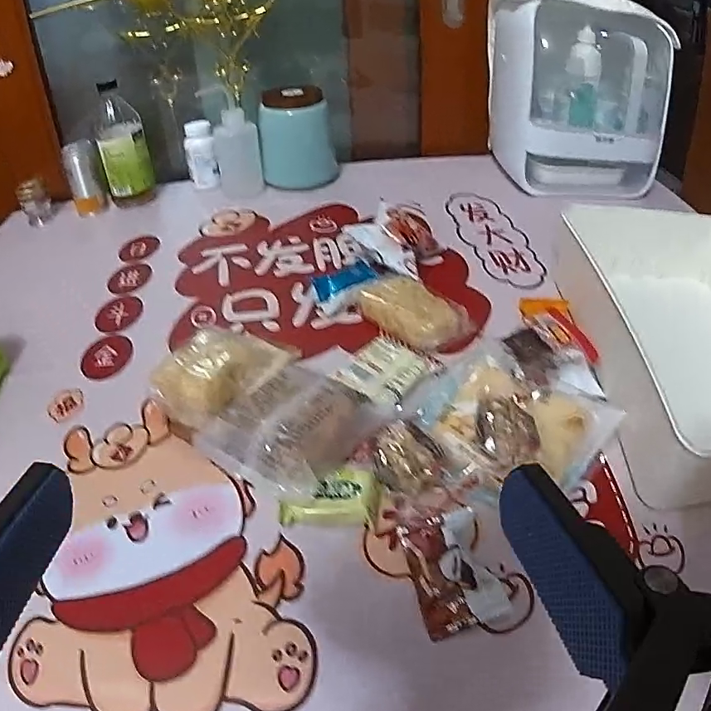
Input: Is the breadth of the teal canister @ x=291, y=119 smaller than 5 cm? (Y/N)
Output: N
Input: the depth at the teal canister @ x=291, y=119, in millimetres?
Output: Close to 649 mm.
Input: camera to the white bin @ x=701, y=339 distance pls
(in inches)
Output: Close to 15.9 in.
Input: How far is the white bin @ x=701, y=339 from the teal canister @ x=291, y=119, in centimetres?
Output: approx 57.4 cm
